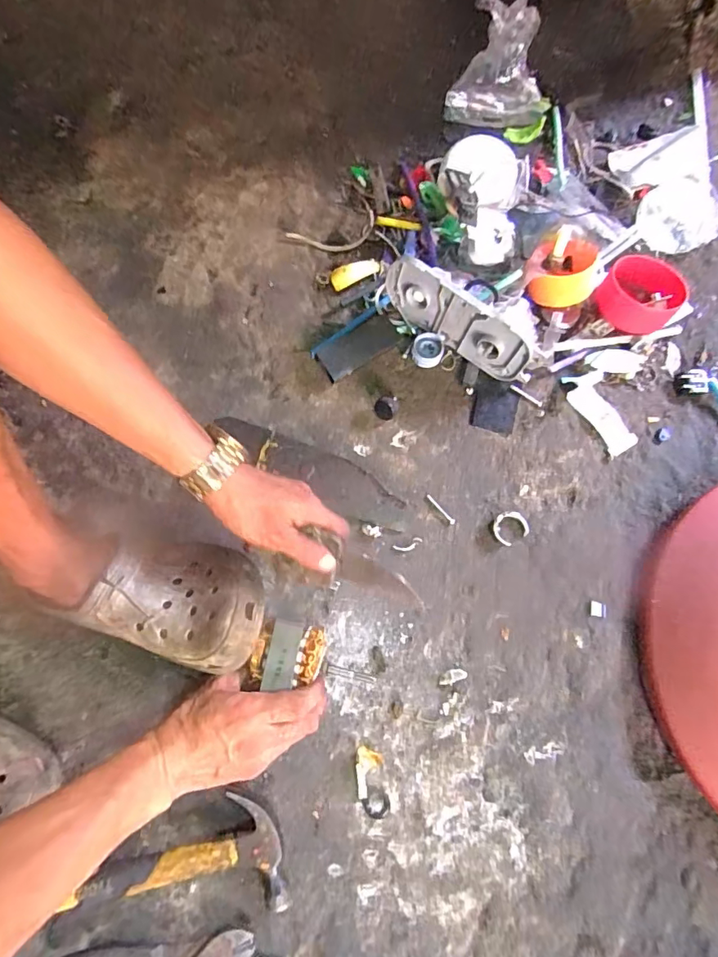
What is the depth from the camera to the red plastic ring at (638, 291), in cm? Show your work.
Edges: (670, 265), (615, 331)
Physical size across the view ≈ 10.2 cm
Size in the image = √((670 - 615)² + (331 - 265)²) = 86 px
Focal length ≈ 500 px
Distance = focal length · physical size / size in the image = 500 · 10.2 / 86 = 59.3 cm
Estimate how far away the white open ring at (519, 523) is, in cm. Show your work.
Edges: (491, 529), (529, 529)
Physical size across the view ≈ 4.2 cm
Size in the image = 529 - 491 = 38 px
Distance = focal length · physical size / size in the image = 500 · 4.2 / 38 = 55.3 cm
